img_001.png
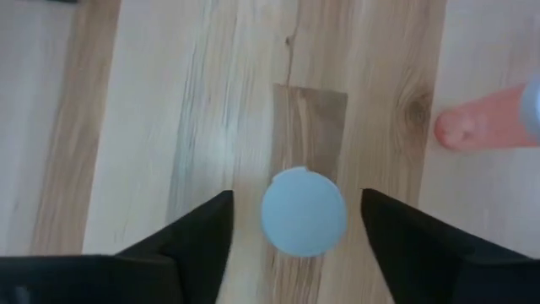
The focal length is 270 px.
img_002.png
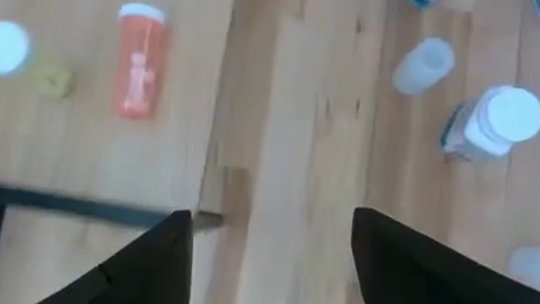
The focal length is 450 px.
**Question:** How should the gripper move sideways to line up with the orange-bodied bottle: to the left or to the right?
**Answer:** left

